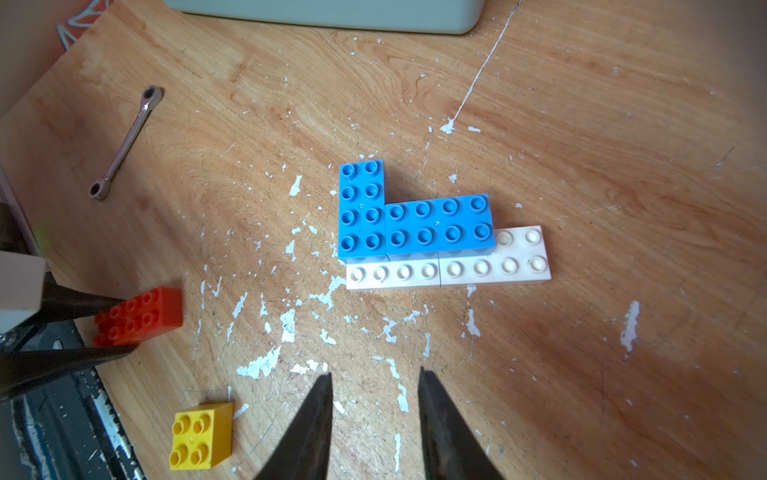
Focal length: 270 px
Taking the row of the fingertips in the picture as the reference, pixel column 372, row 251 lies above it.
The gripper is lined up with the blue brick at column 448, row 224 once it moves 4 centimetres right and 2 centimetres up.
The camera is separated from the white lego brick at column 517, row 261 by 17 centimetres.
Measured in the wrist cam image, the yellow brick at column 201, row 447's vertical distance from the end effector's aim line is 11 centimetres down.
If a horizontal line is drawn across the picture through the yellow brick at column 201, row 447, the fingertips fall above it.
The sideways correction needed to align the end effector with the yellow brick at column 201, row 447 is 12 centimetres left.
